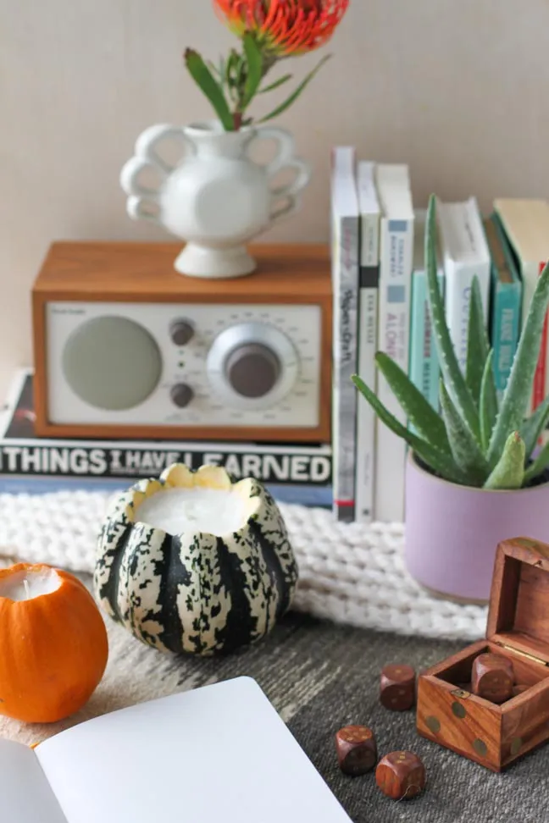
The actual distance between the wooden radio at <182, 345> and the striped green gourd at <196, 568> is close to 24.6 cm.
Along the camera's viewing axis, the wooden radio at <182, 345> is 116.9 cm out.
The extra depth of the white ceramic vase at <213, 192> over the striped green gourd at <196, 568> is 19.0 cm.
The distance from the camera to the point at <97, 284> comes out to 117.7 cm.
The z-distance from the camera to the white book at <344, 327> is 113.2 cm.
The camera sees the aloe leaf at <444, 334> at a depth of 104.6 cm.
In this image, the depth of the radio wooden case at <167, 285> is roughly 117.7 cm.
